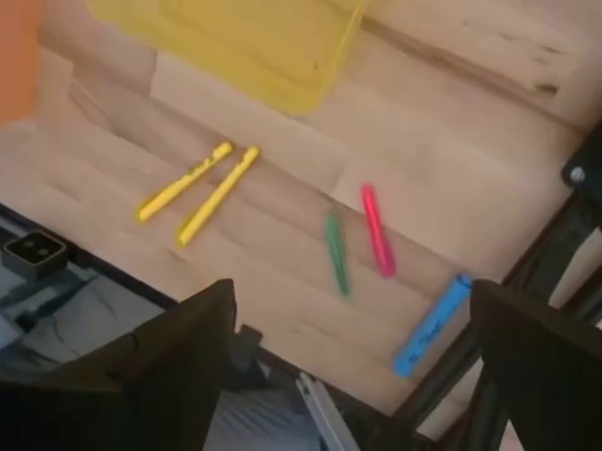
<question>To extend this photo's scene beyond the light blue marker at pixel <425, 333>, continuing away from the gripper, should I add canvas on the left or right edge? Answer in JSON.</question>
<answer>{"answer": "right"}</answer>
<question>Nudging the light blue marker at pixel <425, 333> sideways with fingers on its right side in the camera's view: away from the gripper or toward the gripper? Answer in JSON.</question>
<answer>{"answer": "toward the gripper"}</answer>
